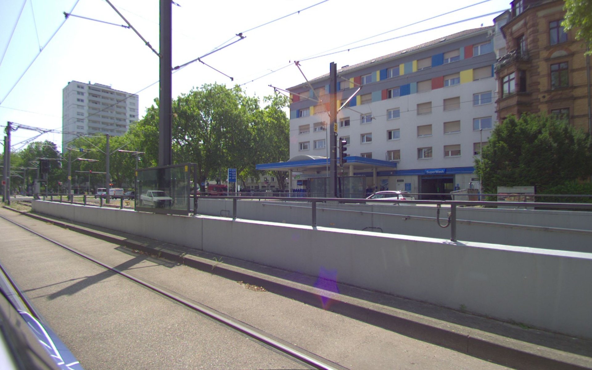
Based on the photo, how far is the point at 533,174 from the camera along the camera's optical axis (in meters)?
19.8

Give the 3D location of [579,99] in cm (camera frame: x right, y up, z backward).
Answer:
(2146, 616, -2295)

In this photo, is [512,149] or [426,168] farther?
[426,168]

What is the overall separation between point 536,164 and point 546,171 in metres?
0.84

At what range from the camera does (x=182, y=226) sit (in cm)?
716

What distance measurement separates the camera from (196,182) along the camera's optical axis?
7097mm

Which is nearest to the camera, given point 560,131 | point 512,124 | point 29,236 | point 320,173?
point 29,236

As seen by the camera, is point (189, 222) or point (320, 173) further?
point (320, 173)

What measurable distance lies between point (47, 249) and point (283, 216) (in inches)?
391

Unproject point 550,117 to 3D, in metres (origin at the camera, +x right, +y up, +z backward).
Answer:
(16.77, 4.19, -19.94)

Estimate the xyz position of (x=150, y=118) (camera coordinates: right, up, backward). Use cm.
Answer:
(-2638, 1190, -5734)

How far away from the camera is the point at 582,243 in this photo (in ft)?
27.6

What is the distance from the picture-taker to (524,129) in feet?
67.1

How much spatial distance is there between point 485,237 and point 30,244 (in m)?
13.6

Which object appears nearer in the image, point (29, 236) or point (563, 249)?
point (563, 249)

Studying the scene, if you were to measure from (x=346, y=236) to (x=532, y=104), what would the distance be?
22.6 m

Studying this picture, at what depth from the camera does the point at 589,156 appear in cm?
1912

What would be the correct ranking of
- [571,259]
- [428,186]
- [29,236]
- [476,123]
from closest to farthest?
[571,259], [29,236], [476,123], [428,186]

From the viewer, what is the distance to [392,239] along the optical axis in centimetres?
1201

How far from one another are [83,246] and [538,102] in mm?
31191

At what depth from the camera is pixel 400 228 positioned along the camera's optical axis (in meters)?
11.8

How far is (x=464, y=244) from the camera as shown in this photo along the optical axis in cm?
1034

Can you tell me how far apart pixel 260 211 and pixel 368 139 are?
105 ft
